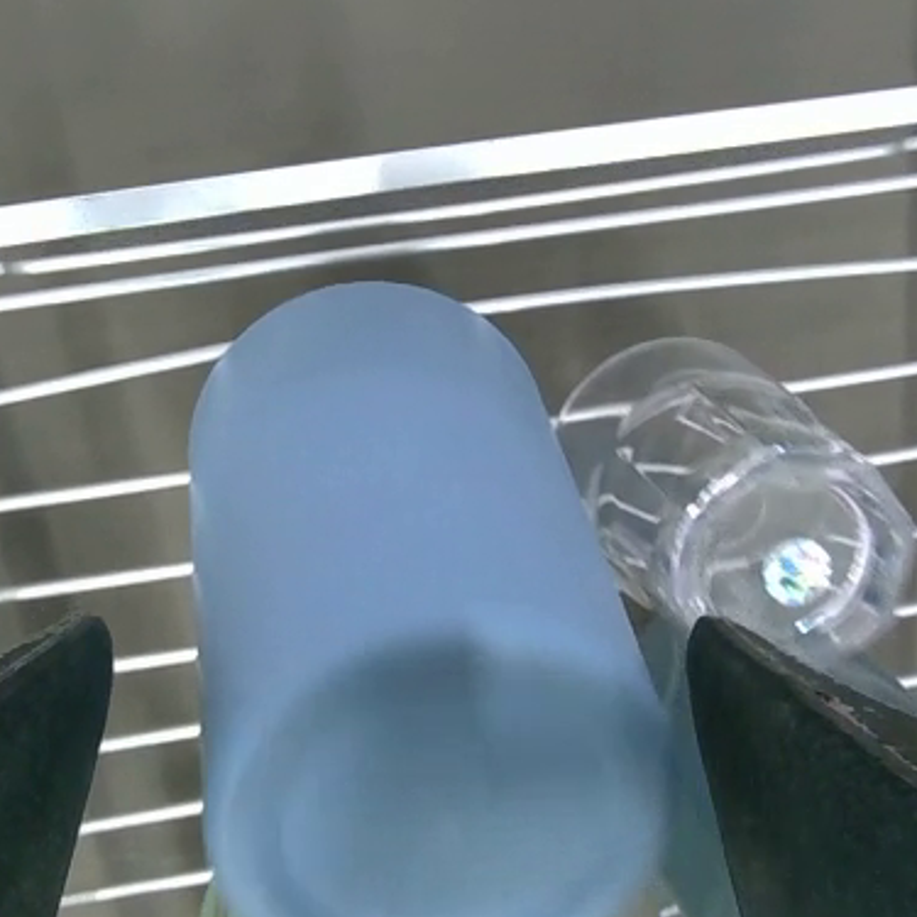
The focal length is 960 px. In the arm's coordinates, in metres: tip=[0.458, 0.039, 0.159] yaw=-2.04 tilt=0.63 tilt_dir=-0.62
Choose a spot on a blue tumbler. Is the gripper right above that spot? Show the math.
Blue tumbler: pixel (436, 725)
Where the gripper would land: (398, 636)
Offset right in the picture ≈ 0.000 m
Offset up in the picture ≈ 0.004 m
Picture right, in the arm's axes = (cos(yaw), sin(yaw)) = (cos(-2.04), sin(-2.04)) = (-0.452, -0.892)
Picture up, in the arm's axes = (-sin(yaw), cos(yaw)) = (0.892, -0.452)
Move = offset right · picture right + offset up · picture up = 0.000 · (-0.452, -0.892) + 0.004 · (0.892, -0.452) = (0.004, -0.002) m
New position = tip + move = (0.458, 0.039) + (0.004, -0.002) = (0.462, 0.037) m
Distance to move = √(0.004² + (-0.002)²) = 0.004 m
Lined up (within 0.02 m)? 0.004 < 0.02, so yes
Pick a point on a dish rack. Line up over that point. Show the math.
Dish rack: pixel (187, 248)
Where the gripper would land: (398, 636)
Offset right in the picture ≈ -0.045 m
Offset up in the picture ≈ 0.059 m
Picture right, in the arm's axes = (cos(yaw), sin(yaw)) = (cos(-2.04), sin(-2.04)) = (-0.452, -0.892)
Picture up, in the arm's axes = (-sin(yaw), cos(yaw)) = (0.892, -0.452)
Move = offset right · picture right + offset up · picture up = -0.045 · (-0.452, -0.892) + 0.059 · (0.892, -0.452) = (0.073, 0.013) m
New position = tip + move = (0.458, 0.039) + (0.073, 0.013) = (0.531, 0.052) m
Distance to move = √(0.073² + 0.013²) = 0.074 m
Lined up already (within 0.02 m)? 0.074 ≥ 0.02, so no
